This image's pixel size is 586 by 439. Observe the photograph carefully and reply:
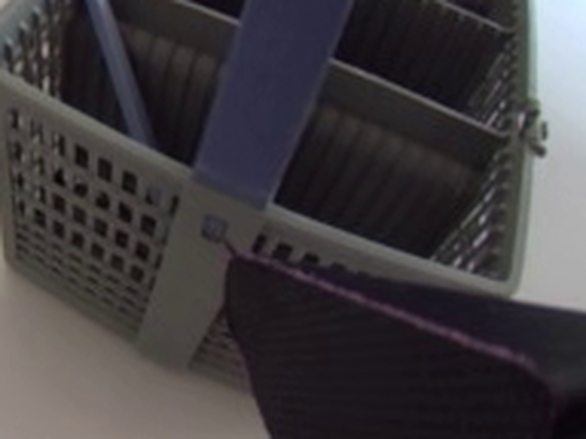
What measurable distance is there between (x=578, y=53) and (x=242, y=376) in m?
0.322

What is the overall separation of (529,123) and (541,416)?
0.156m

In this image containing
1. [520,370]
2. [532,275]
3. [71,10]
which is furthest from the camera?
[532,275]

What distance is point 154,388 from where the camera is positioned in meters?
0.245

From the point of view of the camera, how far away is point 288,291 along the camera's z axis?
9.2 cm

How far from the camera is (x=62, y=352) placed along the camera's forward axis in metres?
0.241

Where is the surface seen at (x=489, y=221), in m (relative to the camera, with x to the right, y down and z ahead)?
(0.056, 0.002, 0.190)

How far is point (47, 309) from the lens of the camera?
24.7cm

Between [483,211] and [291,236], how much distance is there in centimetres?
7.0

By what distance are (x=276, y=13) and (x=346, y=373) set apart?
0.212 feet

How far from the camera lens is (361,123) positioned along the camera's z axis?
215 millimetres

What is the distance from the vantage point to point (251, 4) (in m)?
0.116

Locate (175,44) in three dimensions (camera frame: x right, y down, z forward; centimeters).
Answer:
(-3.5, -5.3, 20.5)

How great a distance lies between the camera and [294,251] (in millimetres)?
162

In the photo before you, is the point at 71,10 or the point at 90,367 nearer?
the point at 71,10

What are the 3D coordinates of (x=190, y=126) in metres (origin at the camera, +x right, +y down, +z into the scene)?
(-0.033, -0.030, 0.219)

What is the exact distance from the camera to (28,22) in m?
0.173

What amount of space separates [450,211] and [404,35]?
0.066 m

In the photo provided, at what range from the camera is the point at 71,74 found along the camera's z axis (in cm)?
21.0

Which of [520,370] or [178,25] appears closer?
[520,370]

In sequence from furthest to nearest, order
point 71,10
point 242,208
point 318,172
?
1. point 318,172
2. point 71,10
3. point 242,208

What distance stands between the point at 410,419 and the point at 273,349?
0.033 m

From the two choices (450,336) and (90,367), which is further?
(90,367)
